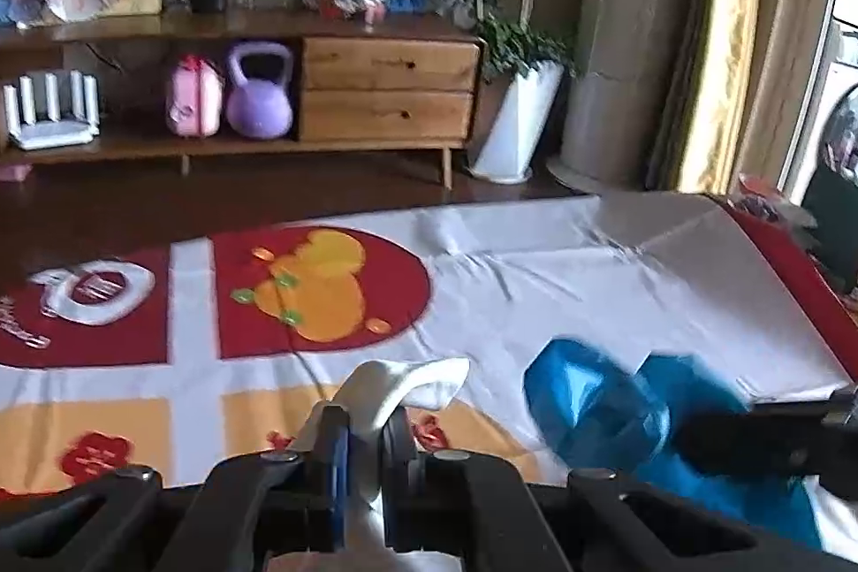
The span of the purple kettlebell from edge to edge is 0.15 m.
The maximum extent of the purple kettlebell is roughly 0.27 m.
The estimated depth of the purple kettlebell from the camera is 1.74 m.
